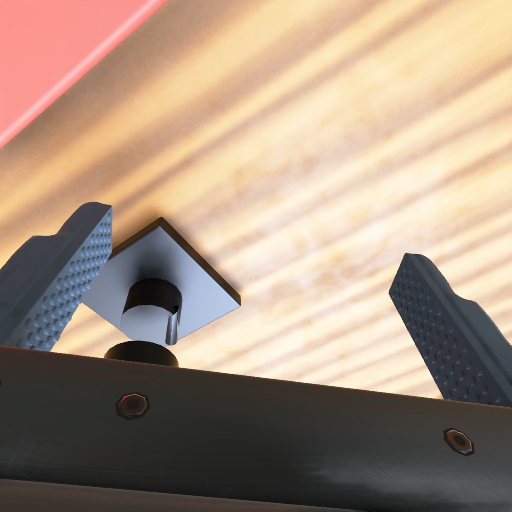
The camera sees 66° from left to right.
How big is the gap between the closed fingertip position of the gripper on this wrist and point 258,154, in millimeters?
183

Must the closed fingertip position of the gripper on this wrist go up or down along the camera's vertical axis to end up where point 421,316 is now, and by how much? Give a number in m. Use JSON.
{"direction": "down", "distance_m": 0.022}

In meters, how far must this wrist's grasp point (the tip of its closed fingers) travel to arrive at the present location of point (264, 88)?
0.180

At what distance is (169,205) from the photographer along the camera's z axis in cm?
34.0

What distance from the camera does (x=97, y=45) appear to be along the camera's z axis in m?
0.210

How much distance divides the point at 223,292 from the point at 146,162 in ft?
0.461

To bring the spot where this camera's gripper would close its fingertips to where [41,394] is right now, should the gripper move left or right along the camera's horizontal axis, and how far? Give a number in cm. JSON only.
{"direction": "left", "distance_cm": 3.2}

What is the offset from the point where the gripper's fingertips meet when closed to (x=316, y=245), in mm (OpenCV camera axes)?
(56, -8, 222)

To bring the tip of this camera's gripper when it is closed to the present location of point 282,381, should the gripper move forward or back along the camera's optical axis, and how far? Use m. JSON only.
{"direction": "back", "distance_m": 0.086}

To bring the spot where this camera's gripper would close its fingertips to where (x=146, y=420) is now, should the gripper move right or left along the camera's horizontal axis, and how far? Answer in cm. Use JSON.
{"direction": "left", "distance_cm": 1.7}

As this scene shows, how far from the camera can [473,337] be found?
0.365 feet

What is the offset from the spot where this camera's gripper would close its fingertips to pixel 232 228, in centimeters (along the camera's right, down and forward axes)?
(-2.3, -2.3, 20.5)

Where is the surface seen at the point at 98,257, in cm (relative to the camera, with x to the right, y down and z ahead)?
(-5.3, 0.1, 13.3)

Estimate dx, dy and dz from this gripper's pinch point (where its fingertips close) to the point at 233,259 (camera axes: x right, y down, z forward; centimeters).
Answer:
(-2.3, 0.5, 22.6)

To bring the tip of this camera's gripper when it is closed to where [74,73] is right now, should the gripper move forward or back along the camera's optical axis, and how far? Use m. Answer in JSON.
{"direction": "forward", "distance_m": 0.065}

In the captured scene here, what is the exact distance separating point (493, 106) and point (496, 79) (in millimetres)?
20

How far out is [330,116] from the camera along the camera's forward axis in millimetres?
302

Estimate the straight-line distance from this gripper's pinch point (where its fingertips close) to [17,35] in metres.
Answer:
0.177

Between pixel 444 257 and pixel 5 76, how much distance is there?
38.3 centimetres

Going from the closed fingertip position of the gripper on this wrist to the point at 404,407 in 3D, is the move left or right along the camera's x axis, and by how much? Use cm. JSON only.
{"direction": "right", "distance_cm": 2.3}
